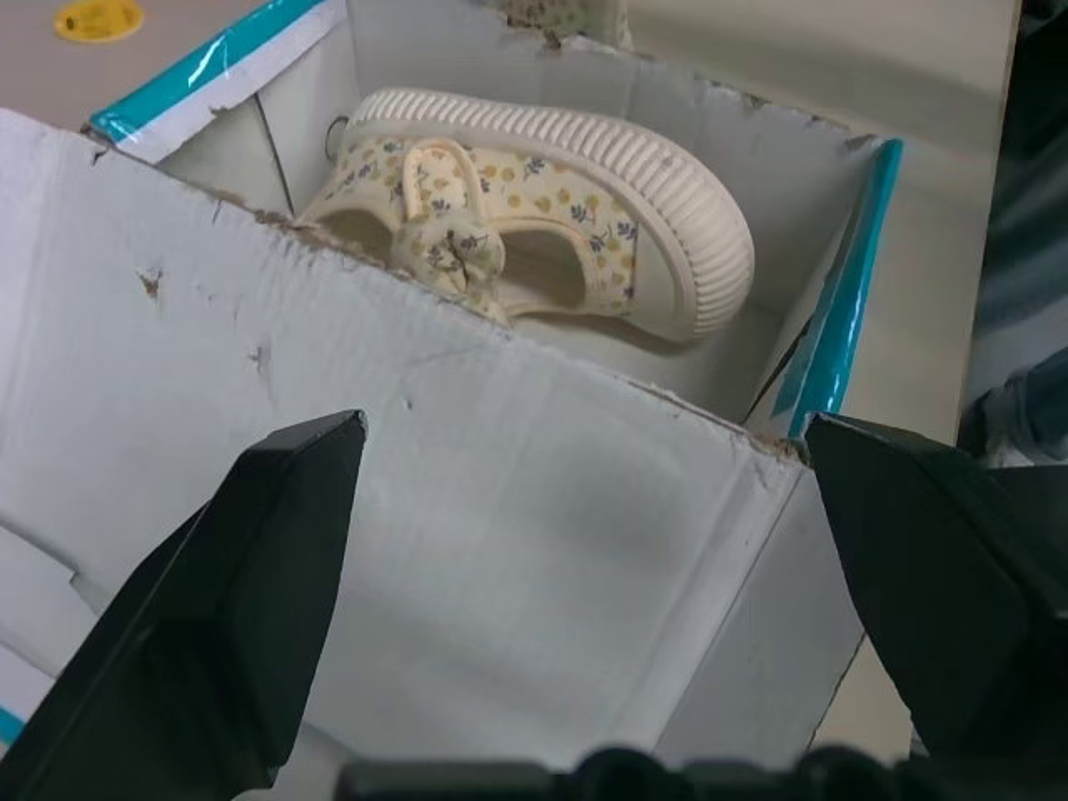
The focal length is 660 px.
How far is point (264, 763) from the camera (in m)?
0.071
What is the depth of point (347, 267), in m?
0.151
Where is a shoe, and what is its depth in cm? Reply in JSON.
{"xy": [609, 224], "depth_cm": 21.4}
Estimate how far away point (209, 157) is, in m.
0.223
